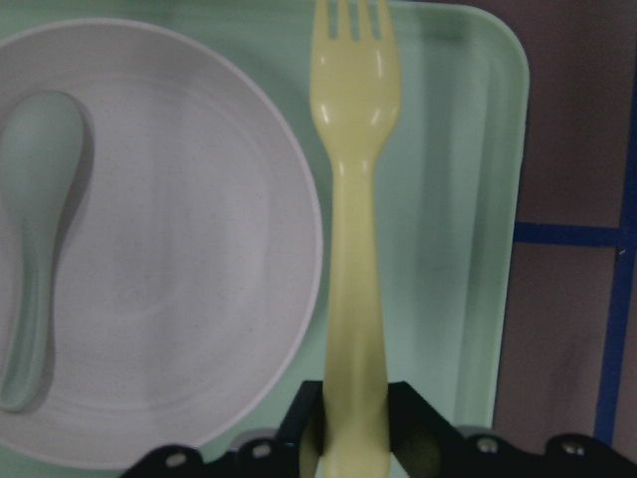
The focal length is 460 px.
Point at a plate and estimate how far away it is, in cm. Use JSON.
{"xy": [191, 246], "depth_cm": 22.4}
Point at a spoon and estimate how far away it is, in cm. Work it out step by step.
Position in the image: (43, 133)
Opposite edges: (41, 92), (41, 376)
Size in the image = 376 - 92 = 284 px
True size ~ 13.9 cm
Distance from the camera = focal length * true size / size in the image = 460 * 13.9 / 284 = 22.5 cm
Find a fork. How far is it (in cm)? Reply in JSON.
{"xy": [354, 79], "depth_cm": 16.8}
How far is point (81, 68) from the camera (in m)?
0.210
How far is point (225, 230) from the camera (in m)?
0.223
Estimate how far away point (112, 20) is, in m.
0.194
